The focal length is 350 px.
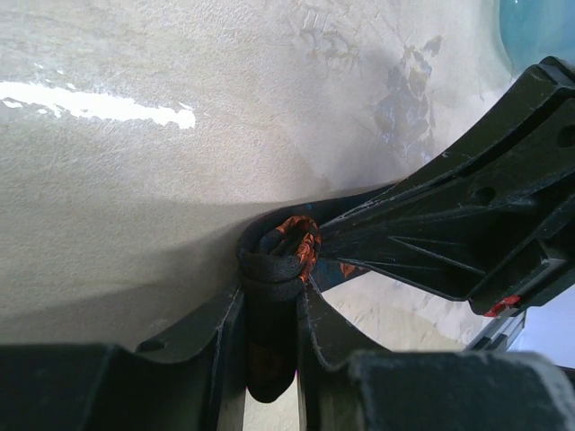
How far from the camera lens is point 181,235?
0.454 feet

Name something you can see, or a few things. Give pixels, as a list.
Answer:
- small coil (286, 251)

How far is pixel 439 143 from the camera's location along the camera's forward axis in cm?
30.6

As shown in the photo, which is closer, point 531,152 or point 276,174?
point 531,152

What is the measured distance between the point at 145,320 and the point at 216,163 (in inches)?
2.65

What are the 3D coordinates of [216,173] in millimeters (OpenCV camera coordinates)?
(-32, -19, 146)

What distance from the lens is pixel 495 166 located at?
13.7cm

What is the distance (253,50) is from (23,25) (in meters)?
0.082

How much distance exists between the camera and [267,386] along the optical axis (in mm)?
122

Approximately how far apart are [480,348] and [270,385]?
51.3 cm

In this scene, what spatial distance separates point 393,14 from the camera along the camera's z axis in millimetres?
225

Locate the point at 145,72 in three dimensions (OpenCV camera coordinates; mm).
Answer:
(-51, -50, 119)

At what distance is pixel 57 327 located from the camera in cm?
11.1

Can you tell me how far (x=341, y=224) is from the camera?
17.0cm

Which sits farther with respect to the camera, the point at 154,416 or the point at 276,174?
the point at 276,174

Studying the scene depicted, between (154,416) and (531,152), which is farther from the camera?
(531,152)

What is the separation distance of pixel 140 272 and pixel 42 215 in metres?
0.037

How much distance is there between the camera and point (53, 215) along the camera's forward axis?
0.106m
